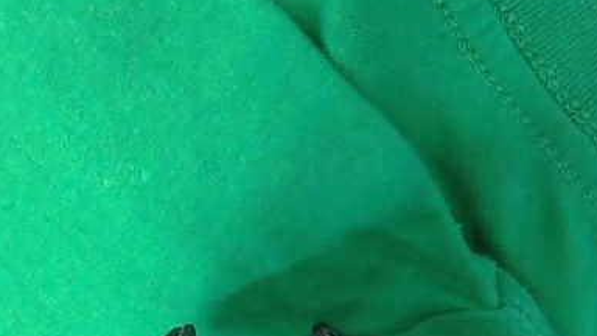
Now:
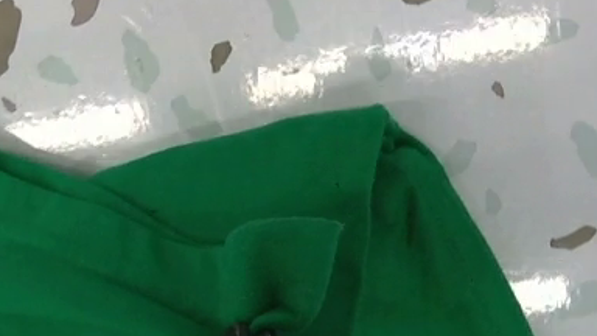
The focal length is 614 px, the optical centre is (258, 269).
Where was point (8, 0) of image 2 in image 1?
out of view
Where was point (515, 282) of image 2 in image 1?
out of view
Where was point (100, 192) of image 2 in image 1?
out of view
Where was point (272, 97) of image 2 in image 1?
out of view
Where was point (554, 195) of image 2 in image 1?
out of view
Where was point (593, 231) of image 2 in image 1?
out of view
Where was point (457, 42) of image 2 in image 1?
out of view
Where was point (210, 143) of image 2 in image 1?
out of view
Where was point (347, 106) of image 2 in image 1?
out of view
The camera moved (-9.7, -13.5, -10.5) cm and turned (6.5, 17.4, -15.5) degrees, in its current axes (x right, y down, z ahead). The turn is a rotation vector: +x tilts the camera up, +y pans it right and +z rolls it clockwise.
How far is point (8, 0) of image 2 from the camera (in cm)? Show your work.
Match in image 1: out of view, so can't triangulate
Depth by eye ≈ 20.3 cm
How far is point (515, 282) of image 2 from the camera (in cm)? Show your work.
Match in image 1: out of view, so can't triangulate
Depth by eye ≈ 20.3 cm
